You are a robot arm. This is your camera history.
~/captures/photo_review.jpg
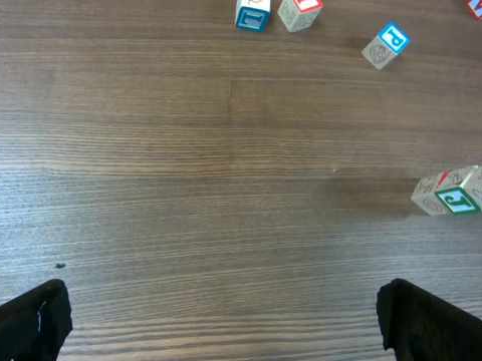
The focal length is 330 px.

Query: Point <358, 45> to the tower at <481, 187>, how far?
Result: 20.2 cm
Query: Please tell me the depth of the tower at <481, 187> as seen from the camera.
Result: 27.0 cm
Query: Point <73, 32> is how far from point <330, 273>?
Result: 33.1 cm
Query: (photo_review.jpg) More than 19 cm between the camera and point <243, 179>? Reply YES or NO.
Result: YES
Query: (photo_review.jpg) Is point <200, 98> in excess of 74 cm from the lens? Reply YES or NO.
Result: NO
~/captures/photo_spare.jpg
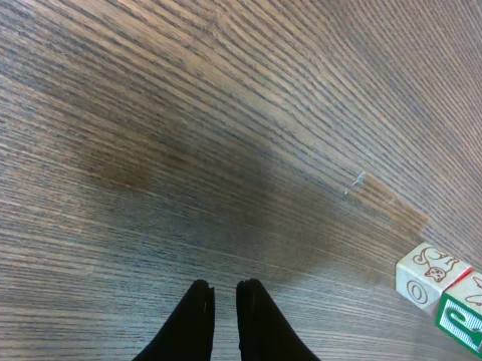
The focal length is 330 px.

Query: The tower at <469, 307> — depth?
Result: 18.0 cm
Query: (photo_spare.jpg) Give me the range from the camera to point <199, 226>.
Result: 12.5 cm
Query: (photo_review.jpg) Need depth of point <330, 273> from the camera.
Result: 30.2 cm
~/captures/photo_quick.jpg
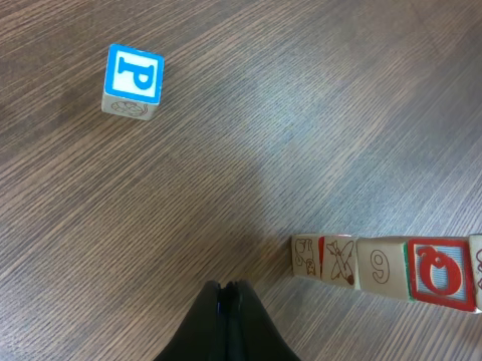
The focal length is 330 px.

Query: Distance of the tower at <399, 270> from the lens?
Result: 16.4 cm
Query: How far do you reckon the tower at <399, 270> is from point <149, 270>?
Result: 13.9 cm
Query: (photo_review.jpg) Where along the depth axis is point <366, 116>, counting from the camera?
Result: 35.3 cm
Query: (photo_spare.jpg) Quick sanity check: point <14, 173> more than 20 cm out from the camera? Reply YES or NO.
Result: NO
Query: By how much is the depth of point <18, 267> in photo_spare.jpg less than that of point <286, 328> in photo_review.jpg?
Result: 18.5 cm
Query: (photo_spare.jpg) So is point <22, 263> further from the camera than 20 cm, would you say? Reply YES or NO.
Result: NO
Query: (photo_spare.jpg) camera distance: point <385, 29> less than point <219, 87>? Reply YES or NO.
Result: NO
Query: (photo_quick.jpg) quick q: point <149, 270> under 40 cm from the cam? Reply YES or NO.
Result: YES
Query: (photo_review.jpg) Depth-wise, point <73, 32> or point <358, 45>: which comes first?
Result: point <73, 32>
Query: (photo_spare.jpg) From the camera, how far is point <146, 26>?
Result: 9.1 cm
